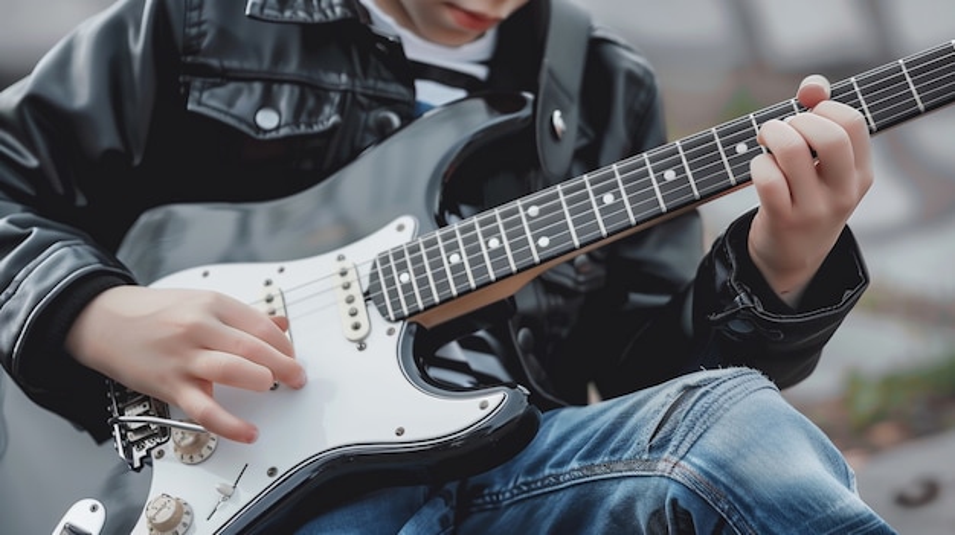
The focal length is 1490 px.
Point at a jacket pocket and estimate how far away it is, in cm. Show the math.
Position in the image: (267, 107)
Edge pixels: (188, 98), (342, 115)
Apparent span = √((342 − 188)² + (115 − 98)²) = 155 px
Physical span ≈ 13.0 cm
Depth = focal length × physical span / apparent span = 1490 × 13.0 / 155 = 125.0 cm
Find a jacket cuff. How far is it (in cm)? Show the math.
Position in the image: (766, 313)
Edge pixels: (694, 311), (861, 296)
Apparent span = √((861 − 694)² + (311 − 296)²) = 168 px
Physical span ≈ 12.5 cm
Depth = focal length × physical span / apparent span = 1490 × 12.5 / 168 = 110.9 cm
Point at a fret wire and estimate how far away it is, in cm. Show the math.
Position in the image: (446, 264)
Edge pixels: (438, 230), (455, 296)
Apparent span = √((455 − 438)² + (296 − 230)²) = 68 px
Physical span ≈ 5.1 cm
Depth = focal length × physical span / apparent span = 1490 × 5.1 / 68 = 111.7 cm
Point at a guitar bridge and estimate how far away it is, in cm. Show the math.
Position in the image: (136, 424)
Edge pixels: (124, 386), (144, 464)
Apparent span = √((144 − 124)² + (464 − 386)²) = 81 px
Physical span ≈ 5.9 cm
Depth = focal length × physical span / apparent span = 1490 × 5.9 / 81 = 108.5 cm
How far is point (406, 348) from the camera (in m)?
1.107
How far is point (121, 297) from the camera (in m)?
1.107
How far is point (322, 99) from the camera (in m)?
1.259
